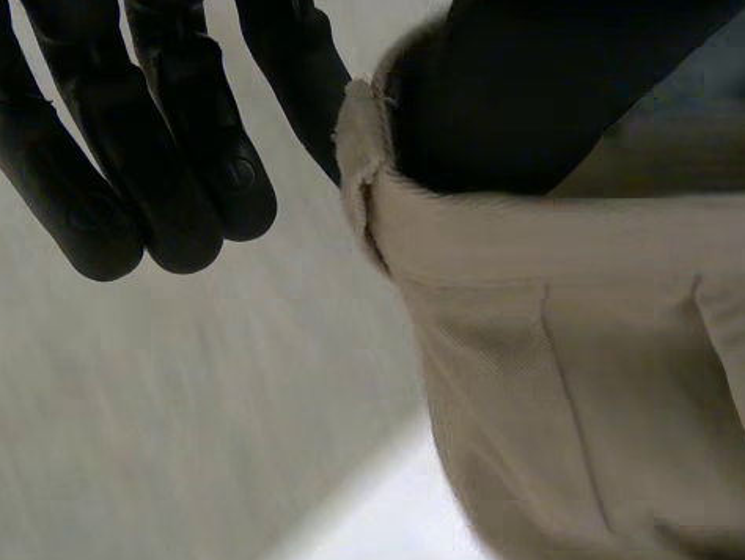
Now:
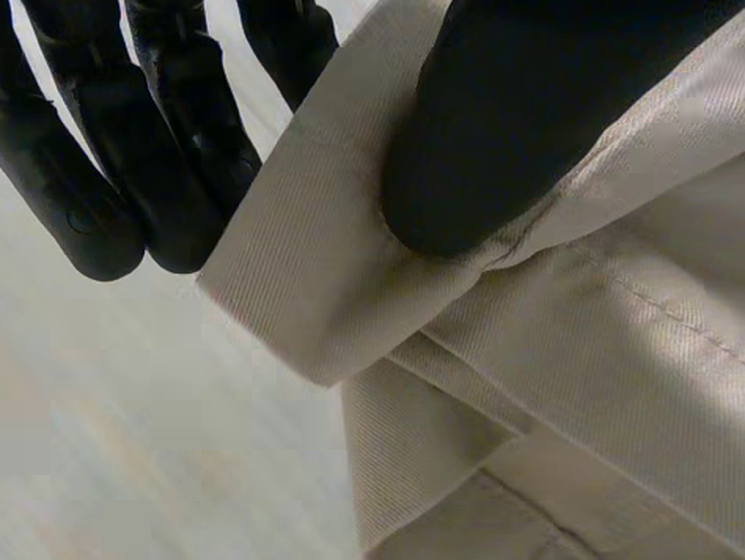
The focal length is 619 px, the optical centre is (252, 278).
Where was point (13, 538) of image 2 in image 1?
out of view
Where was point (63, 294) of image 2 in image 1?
out of view
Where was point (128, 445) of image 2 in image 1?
out of view
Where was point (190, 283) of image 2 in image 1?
out of view
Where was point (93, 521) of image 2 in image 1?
out of view
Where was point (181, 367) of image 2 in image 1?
out of view
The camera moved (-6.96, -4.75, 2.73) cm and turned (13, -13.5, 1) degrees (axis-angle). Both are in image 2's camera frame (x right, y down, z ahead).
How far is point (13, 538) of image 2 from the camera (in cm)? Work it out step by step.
Match in image 1: out of view, so can't triangulate
Estimated depth ~ 54.1 cm
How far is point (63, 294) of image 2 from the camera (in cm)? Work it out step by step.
Match in image 1: out of view, so can't triangulate
Estimated depth ~ 57.7 cm
